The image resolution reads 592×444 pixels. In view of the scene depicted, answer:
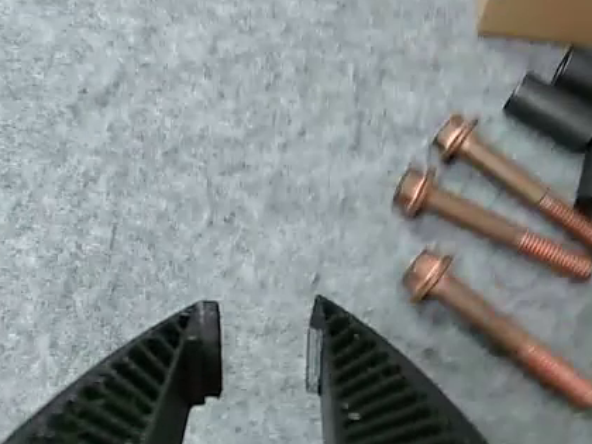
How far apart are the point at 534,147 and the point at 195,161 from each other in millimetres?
132

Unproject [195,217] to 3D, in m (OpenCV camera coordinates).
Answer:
(-0.039, -0.002, 0.243)

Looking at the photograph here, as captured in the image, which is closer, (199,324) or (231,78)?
(199,324)

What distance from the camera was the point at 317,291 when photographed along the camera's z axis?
23.4 cm

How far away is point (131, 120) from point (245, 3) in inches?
2.98

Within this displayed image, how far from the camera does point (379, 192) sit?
0.248 meters

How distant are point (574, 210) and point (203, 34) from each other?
164mm

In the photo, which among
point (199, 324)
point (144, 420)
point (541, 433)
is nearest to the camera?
point (144, 420)

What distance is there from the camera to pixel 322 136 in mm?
258

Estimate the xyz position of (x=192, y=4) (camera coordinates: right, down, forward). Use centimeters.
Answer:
(-4.6, -9.7, 28.3)

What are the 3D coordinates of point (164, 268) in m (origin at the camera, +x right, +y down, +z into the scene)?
(-0.049, 0.017, 0.236)

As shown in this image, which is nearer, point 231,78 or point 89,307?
point 89,307

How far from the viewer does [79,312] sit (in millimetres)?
229

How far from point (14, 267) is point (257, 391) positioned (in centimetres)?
10.3

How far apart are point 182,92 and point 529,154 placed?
0.459 feet

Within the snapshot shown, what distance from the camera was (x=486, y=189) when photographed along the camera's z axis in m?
0.249

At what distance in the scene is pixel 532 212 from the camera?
0.807 ft

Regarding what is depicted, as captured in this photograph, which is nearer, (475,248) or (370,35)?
(475,248)

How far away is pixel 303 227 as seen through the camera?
0.796 feet

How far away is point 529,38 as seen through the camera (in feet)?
0.907

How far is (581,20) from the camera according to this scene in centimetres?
26.5

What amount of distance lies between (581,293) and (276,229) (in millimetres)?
109

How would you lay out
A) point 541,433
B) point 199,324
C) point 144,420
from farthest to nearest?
point 541,433 → point 199,324 → point 144,420
